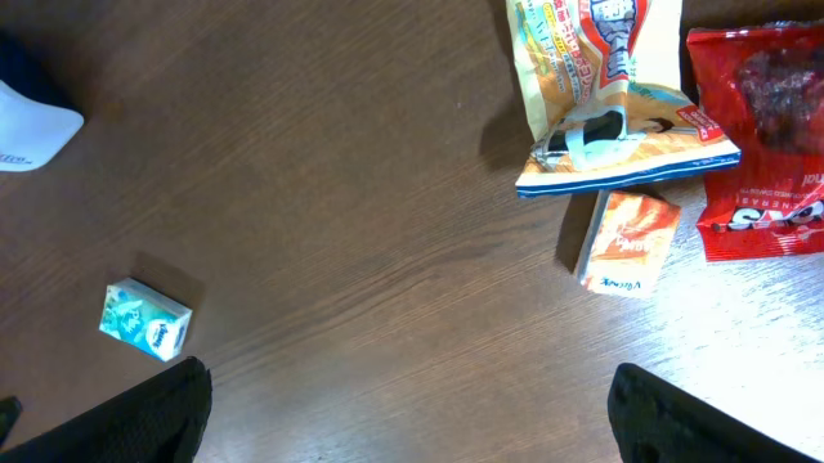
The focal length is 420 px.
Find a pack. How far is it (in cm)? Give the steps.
Position in the image: (146, 319)
Edge pixels: (105, 299), (185, 337)
Apparent size = sqrt((185 - 105)**2 + (337 - 299)**2) = 89 px
Real size ~ 8.0 cm
Depth = focal length * real size / apparent size = 420 * 8.0 / 89 = 37.8 cm
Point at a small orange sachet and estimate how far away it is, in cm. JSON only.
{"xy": [628, 241], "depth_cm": 30.3}
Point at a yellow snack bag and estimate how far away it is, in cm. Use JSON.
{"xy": [617, 89], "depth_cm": 25.6}
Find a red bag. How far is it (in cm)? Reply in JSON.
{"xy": [760, 129], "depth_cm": 26.7}
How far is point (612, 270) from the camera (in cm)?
30.9
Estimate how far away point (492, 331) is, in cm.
36.3
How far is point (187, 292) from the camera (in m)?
0.404
